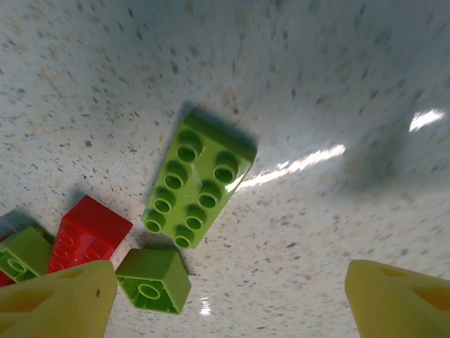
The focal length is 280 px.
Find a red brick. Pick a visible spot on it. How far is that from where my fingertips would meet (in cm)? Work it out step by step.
Where the fingertips would meet: pixel (230, 274), depth ≈ 9.3 cm
Red brick: pixel (87, 232), depth ≈ 14.2 cm
Forward = object depth - fingertip depth = 14.2 - 9.3 = 4.9 cm
Right of the fingertips ≈ -7.4 cm
Down from the fingertips ≈ -0.3 cm
Straight-line distance = √(forward² + right² + down²) = √(4.9² + (-7.4)² + (-0.3)²) = 8.9 cm
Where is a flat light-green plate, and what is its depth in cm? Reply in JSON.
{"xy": [197, 185], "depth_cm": 11.7}
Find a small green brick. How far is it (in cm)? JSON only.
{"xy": [152, 280], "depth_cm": 14.3}
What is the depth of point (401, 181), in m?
0.102
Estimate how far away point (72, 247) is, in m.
0.145
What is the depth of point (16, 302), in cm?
6.9
